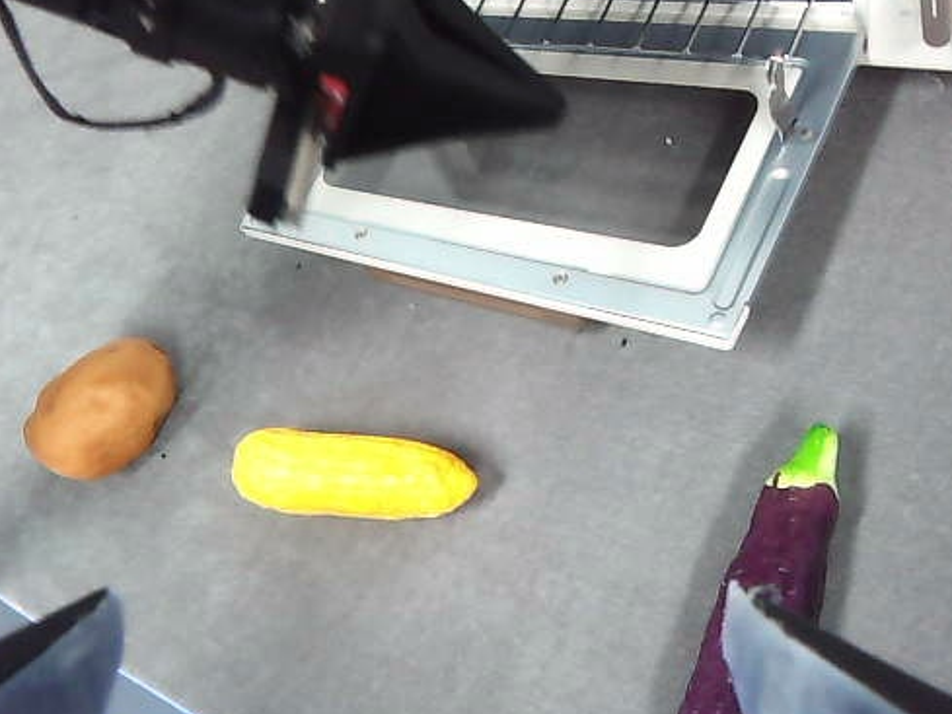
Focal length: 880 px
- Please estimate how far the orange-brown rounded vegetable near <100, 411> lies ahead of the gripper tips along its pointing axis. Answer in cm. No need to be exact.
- Close to 35 cm.
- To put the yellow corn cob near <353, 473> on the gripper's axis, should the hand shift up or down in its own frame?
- Move down.
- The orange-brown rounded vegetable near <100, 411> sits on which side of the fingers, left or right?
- Left.
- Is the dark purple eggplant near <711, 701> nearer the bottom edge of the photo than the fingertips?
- Yes.
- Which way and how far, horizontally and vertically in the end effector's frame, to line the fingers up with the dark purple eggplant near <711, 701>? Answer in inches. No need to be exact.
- Shift 4 in right and 5 in down.
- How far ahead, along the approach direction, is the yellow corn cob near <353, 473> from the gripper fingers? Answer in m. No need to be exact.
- 0.27 m more.
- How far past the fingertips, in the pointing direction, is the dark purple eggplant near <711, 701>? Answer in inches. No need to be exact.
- The dark purple eggplant near <711, 701>: 6 in.
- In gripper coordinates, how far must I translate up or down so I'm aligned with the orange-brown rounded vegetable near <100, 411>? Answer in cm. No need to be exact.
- The gripper should go 9 cm down.
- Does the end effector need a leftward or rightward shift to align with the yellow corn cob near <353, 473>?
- Left, judging by the image.
